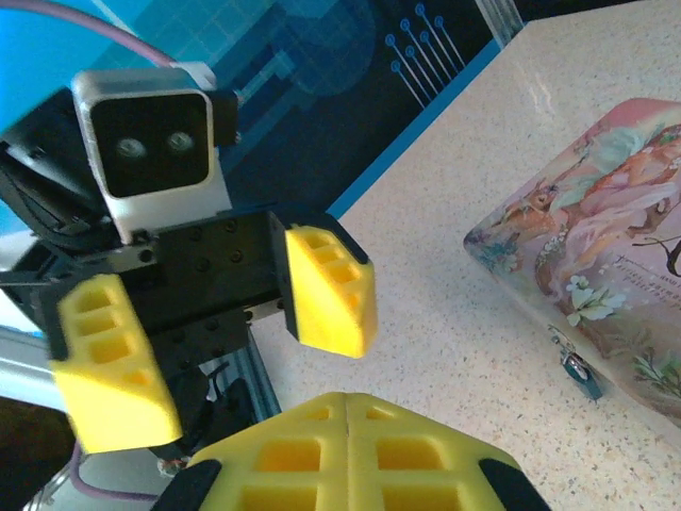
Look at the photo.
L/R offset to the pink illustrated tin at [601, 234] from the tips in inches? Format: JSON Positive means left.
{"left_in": -6.6}

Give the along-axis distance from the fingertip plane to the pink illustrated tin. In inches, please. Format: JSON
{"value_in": 7.1}

